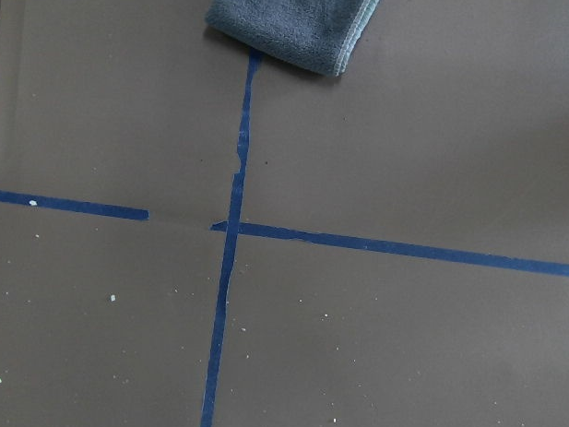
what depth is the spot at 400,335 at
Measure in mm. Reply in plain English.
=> It's roughly 359 millimetres from the lens.
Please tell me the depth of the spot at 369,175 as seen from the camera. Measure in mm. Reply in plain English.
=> Looks like 355 millimetres.
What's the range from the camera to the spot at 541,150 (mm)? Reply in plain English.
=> Approximately 349 millimetres.
